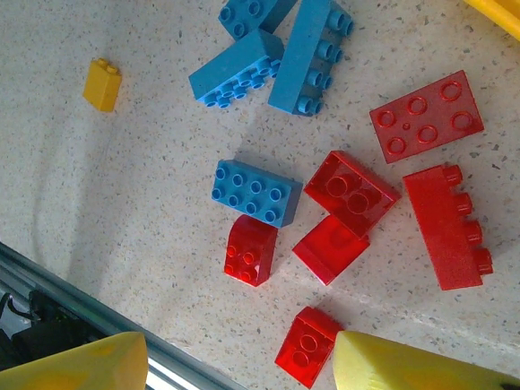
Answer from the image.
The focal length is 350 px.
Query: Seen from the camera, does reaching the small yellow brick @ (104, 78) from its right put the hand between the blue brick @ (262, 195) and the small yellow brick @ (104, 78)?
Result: yes
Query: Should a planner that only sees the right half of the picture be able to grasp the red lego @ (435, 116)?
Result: yes
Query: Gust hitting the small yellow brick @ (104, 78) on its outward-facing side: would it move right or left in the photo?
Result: right
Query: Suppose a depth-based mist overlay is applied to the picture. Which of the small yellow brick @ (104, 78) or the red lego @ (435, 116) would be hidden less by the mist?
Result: the red lego
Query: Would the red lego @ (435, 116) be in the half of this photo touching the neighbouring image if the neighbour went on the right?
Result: yes
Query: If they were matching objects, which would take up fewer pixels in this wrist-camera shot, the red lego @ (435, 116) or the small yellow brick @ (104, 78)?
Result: the small yellow brick
